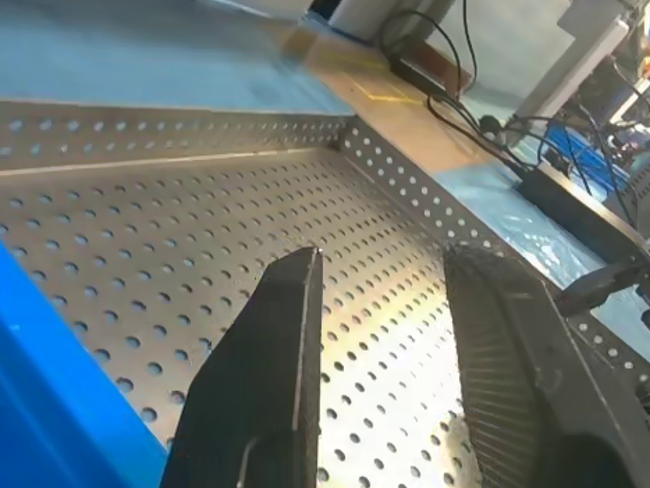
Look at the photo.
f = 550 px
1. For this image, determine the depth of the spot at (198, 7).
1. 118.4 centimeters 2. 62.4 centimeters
2
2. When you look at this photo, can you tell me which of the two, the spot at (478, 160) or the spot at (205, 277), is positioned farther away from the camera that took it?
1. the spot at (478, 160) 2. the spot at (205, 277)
1
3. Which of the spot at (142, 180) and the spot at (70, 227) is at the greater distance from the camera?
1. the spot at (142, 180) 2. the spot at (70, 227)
1
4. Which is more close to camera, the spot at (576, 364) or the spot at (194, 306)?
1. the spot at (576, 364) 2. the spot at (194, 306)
1
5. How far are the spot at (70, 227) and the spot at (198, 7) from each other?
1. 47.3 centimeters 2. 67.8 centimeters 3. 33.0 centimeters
1
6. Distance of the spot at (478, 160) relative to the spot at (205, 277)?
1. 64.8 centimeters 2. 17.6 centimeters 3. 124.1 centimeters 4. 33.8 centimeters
1
